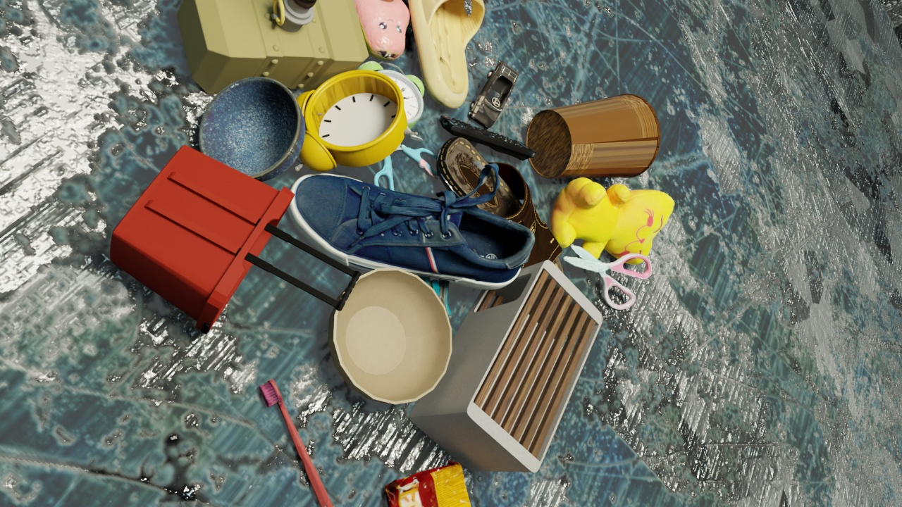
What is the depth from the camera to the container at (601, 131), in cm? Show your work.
Opposite edges: (529, 159), (660, 133)
Physical size parallel to the image plane ~ 20.3 cm
Apparent size = sqrt((660 - 529)**2 + (159 - 133)**2) = 134 px
Focal length ~ 650 px
Depth = focal length * physical size / apparent size = 650 * 20.3 / 134 = 98.5 cm
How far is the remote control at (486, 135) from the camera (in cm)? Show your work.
Opposite edges: (439, 121), (534, 155)
Physical size parallel to the image plane ~ 14.3 cm
Apparent size = sqrt((534 - 439)**2 + (155 - 121)**2) = 101 px
Depth = focal length * physical size / apparent size = 650 * 14.3 / 101 = 92.0 cm
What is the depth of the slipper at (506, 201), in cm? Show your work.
Opposite edges: (440, 148), (562, 268)
Physical size parallel to the image plane ~ 23.1 cm
Apparent size = sqrt((562 - 440)**2 + (268 - 148)**2) = 171 px
Depth = focal length * physical size / apparent size = 650 * 23.1 / 171 = 87.8 cm
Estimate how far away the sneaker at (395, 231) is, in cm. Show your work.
Opposite edges: (289, 205), (532, 248)
Physical size parallel to the image plane ~ 28.2 cm
Apparent size = sqrt((532 - 289)**2 + (248 - 205)**2) = 247 px
Depth = focal length * physical size / apparent size = 650 * 28.2 / 247 = 74.2 cm
